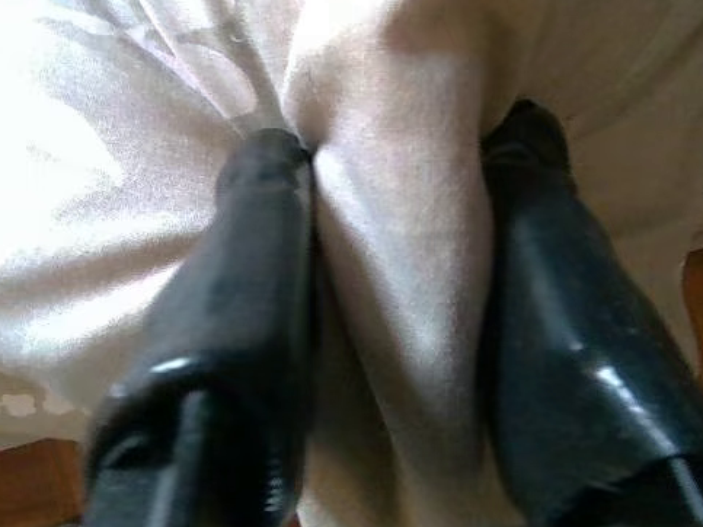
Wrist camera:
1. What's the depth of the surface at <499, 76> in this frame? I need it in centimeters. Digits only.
6.6
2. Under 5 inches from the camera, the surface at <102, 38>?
Yes
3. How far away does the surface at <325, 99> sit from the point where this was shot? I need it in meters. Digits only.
0.069
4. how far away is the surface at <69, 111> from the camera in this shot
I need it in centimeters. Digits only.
10.0
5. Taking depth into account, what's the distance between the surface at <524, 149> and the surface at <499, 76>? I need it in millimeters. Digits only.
9
